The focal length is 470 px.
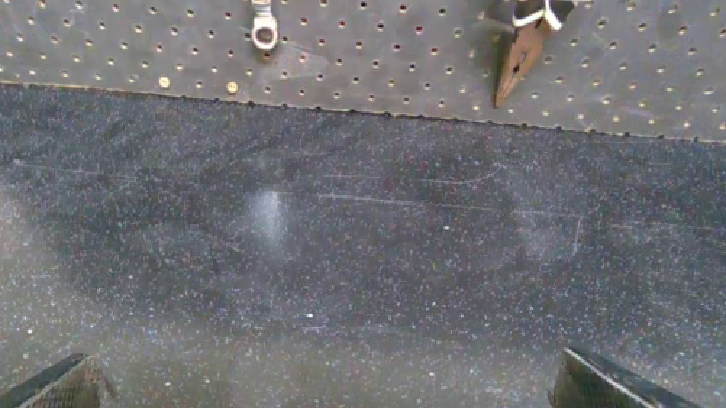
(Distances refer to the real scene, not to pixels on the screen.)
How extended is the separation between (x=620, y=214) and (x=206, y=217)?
260 millimetres

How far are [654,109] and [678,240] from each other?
0.113 m

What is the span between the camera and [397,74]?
0.344 meters

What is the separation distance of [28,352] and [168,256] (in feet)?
0.258

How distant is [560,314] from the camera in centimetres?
25.4

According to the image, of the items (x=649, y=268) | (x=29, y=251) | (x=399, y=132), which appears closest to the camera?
(x=29, y=251)

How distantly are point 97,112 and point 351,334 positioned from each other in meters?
0.255

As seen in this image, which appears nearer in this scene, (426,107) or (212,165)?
(212,165)

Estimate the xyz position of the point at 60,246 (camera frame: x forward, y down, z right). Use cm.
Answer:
(24.5, 2.4, -16.9)

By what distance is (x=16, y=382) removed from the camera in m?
0.190

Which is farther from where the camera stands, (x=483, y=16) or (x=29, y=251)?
(x=483, y=16)

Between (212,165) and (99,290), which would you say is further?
(212,165)

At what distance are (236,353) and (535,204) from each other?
0.207m

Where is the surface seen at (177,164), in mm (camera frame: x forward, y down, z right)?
(302, -27, -124)

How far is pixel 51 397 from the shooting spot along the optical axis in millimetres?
74

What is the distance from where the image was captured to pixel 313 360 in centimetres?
21.8

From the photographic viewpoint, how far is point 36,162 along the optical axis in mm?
289

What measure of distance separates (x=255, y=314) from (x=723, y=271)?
0.266 meters

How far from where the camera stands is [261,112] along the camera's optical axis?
35.3cm

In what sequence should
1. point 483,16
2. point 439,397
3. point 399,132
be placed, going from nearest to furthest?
point 439,397 < point 483,16 < point 399,132

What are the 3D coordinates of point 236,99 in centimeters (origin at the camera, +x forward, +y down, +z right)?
(35.5, -8.1, -9.8)

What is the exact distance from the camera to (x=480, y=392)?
0.217 meters

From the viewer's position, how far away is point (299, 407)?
20.2 centimetres
